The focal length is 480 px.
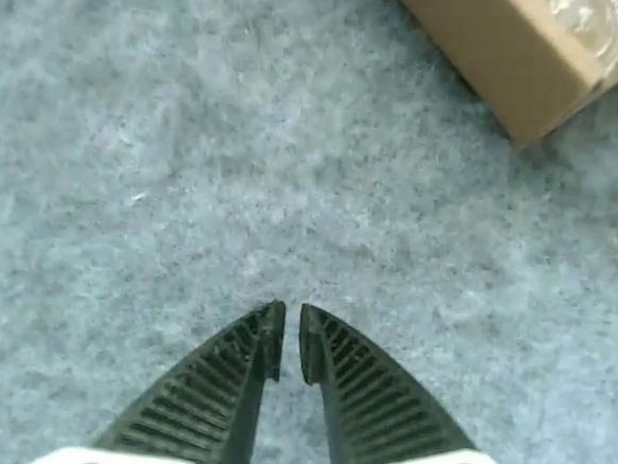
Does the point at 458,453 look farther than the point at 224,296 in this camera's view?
No

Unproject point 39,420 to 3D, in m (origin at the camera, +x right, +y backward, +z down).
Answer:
(-0.076, -0.139, 0.053)

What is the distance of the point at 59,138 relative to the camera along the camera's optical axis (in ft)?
0.490

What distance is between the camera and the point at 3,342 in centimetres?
14.3

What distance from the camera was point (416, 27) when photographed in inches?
5.75

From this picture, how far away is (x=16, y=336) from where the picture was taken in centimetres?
14.3

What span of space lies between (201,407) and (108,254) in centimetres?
7.2

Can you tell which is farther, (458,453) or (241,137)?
(241,137)

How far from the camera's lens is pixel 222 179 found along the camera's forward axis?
14.4 cm

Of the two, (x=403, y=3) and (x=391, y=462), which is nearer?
(x=391, y=462)

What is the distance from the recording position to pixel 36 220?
0.147 m

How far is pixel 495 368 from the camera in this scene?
13.2cm

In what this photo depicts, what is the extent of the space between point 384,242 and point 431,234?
0.014 meters

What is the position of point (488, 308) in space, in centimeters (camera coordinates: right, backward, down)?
(5.1, -13.4, 2.2)

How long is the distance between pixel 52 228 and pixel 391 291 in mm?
102

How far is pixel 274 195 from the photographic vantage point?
0.467 ft

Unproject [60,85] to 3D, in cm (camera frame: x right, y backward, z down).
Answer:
(-7.7, -15.2, -4.6)

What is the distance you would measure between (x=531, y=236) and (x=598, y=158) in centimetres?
3.1

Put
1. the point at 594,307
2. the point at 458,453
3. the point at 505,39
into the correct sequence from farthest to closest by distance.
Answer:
the point at 594,307
the point at 505,39
the point at 458,453

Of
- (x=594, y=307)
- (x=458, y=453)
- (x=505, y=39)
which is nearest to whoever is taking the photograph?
(x=458, y=453)

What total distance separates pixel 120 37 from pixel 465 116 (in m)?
0.110

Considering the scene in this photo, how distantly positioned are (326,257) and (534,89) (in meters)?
0.070

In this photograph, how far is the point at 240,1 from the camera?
0.151 meters
